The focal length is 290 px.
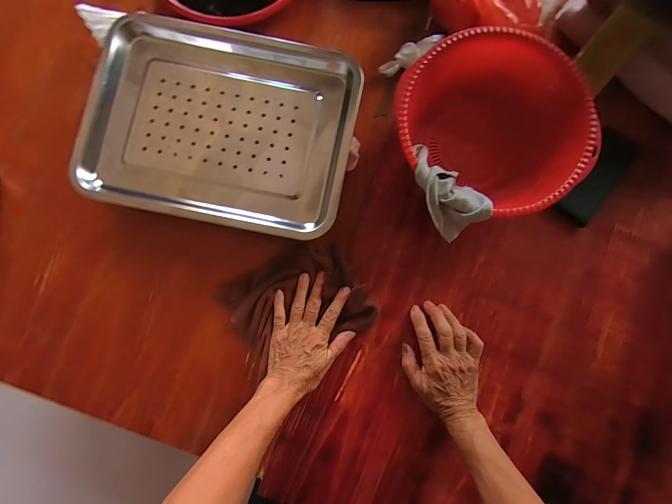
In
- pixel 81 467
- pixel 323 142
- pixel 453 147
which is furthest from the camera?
pixel 81 467

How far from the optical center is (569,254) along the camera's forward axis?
423 mm

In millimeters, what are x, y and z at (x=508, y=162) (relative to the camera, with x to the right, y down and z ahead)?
(250, -130, 425)

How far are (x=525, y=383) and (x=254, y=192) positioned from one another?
0.467 m

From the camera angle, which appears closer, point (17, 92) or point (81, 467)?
point (17, 92)

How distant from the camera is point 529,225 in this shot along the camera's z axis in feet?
1.377

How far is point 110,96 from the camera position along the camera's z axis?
1.317ft

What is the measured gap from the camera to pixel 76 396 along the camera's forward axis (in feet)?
1.321

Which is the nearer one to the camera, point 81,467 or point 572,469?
point 572,469

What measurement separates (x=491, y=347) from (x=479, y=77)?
14.92 inches

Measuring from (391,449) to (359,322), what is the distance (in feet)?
0.607

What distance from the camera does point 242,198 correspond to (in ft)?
1.329

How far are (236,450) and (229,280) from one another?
0.205 m

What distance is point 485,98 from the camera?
0.412 meters

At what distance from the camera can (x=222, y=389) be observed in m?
0.411

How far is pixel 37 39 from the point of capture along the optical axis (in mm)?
439

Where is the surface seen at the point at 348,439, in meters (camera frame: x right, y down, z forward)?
(0.017, 0.262, 0.411)

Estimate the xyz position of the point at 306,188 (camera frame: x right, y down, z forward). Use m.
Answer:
(-0.040, -0.087, 0.401)

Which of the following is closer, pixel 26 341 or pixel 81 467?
pixel 26 341

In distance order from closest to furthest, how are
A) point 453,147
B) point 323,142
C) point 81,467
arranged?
point 323,142
point 453,147
point 81,467

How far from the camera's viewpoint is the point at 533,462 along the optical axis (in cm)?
41.3

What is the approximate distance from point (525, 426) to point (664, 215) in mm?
371

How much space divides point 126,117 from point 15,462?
1.936m
